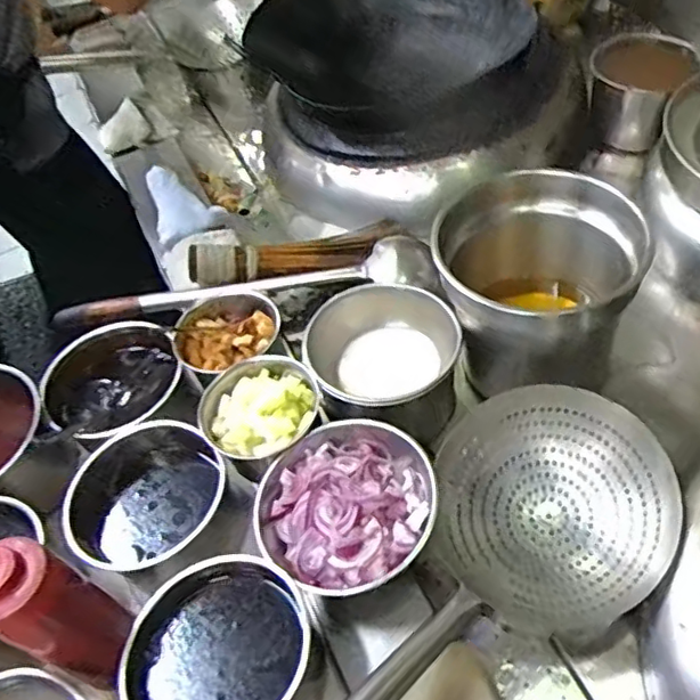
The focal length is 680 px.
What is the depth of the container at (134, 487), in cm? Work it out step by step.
Opposite edges: (64, 496), (223, 496)
True size: about 16.6 cm
Size in pixels = 223 - 64 = 159 px
Depth = focal length * true size / size in pixels = 680 * 16.6 / 159 = 71.0 cm
